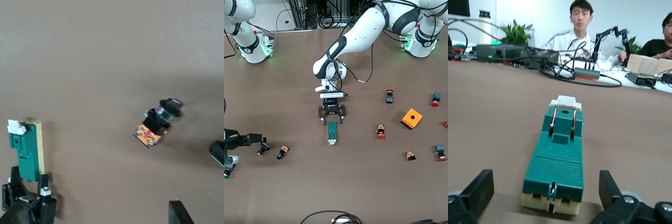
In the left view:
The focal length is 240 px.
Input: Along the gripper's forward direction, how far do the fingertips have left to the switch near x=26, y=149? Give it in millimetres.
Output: Approximately 292 mm.
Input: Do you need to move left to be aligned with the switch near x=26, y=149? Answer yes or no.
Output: Yes.
